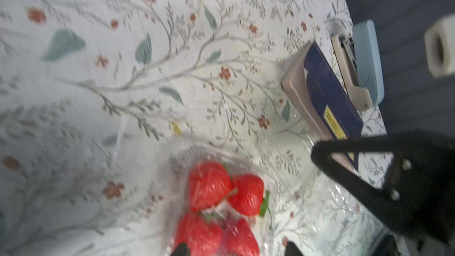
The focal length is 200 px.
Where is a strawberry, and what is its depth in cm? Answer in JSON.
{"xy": [209, 180], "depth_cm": 17.3}
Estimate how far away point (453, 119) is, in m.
0.44
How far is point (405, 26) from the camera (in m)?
0.47
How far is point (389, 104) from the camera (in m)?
0.52
